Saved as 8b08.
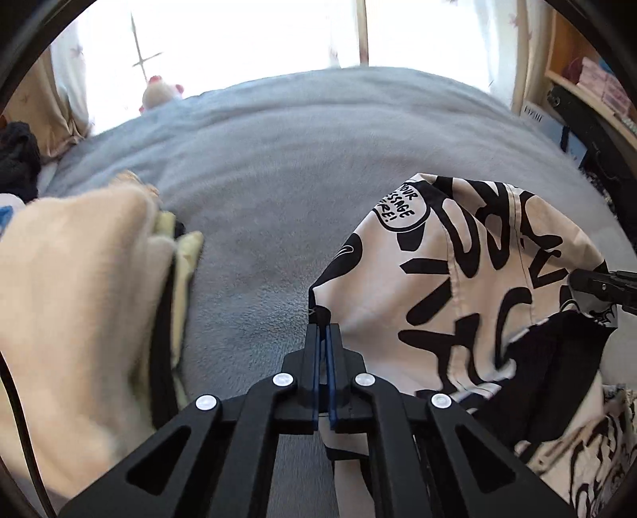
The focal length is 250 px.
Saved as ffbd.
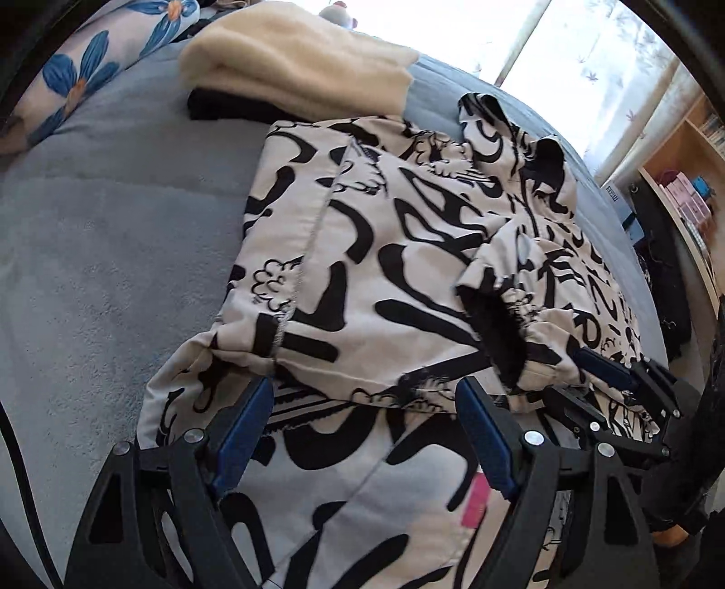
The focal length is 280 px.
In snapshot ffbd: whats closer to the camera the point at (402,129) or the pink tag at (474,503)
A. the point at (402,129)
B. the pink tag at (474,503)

B

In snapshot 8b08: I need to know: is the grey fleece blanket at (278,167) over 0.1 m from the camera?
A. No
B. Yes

B

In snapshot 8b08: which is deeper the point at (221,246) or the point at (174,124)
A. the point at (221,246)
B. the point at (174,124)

B

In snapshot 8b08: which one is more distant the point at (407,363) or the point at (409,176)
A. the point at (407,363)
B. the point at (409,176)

B

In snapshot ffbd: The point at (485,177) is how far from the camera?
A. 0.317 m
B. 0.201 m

A

